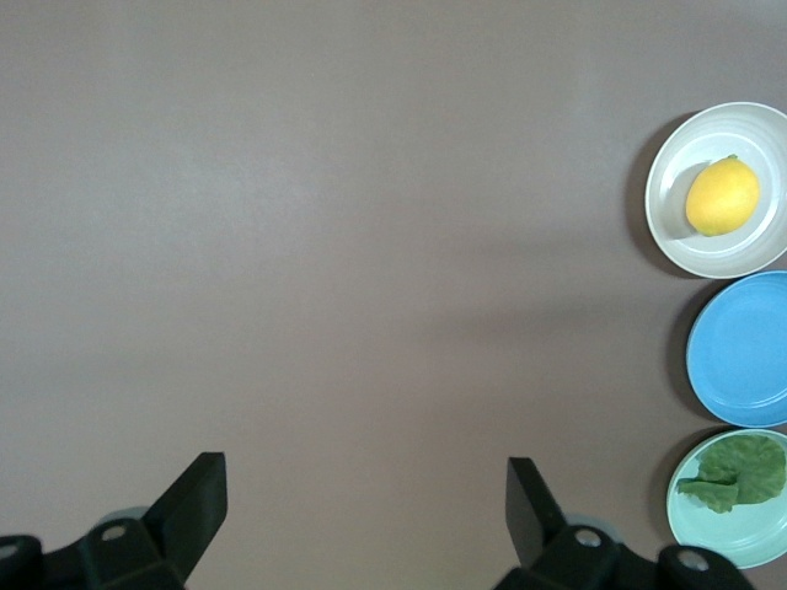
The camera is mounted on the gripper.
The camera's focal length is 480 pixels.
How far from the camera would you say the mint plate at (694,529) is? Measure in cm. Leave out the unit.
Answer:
62.1
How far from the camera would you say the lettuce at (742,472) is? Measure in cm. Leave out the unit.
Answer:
60.6
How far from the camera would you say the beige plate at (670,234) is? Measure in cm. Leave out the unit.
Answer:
55.7
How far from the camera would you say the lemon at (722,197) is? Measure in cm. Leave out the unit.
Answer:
50.4
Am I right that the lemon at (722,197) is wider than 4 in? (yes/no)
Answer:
no
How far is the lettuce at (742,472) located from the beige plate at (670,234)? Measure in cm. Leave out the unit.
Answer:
32.6
